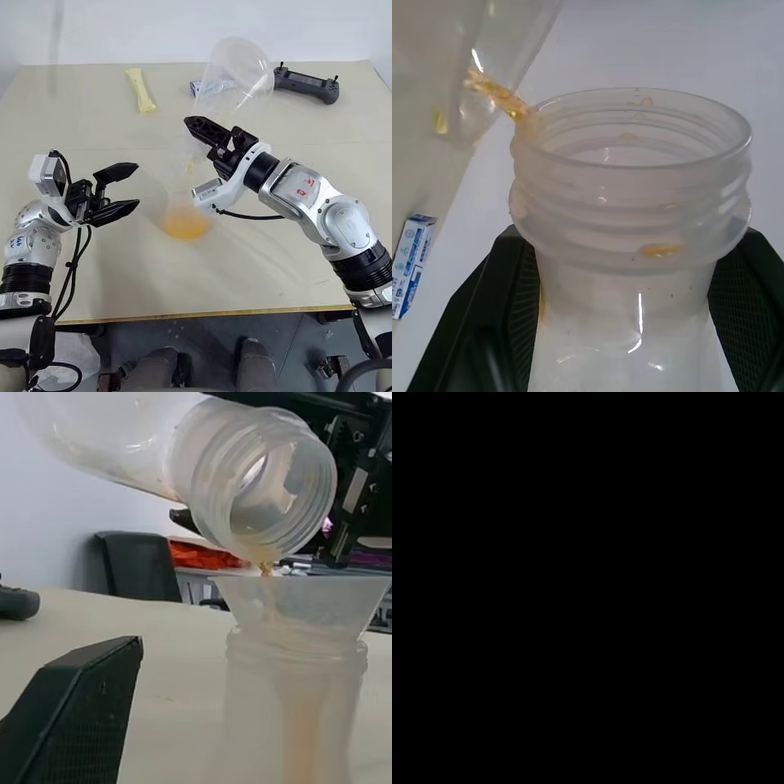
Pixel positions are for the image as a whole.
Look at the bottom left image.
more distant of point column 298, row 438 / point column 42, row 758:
point column 298, row 438
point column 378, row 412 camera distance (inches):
7.4
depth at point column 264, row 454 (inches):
6.8
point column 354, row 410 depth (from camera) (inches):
7.5
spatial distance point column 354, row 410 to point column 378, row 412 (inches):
0.4
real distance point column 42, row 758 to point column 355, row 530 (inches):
6.5
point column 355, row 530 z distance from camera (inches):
7.8
